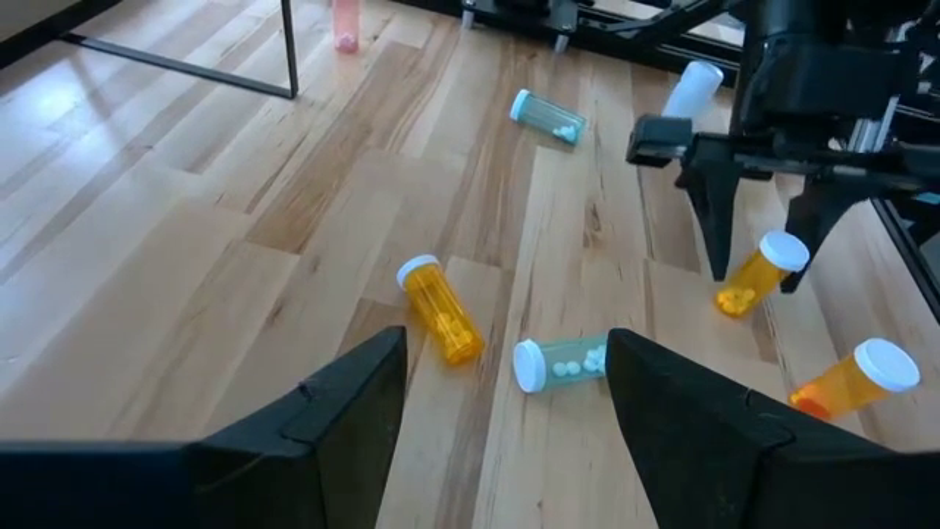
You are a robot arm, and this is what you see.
If the white cap at pixel <886, 365> were stacked directly on top of the orange bottle at pixel <422, 281>, which way would the white cap at pixel <886, 365> have to shift sideways in the image: right or left? -> left
If the white cap at pixel <886, 365> were pushed directly toward the centre of the photo, which way would it move in the image, right or left? -> left
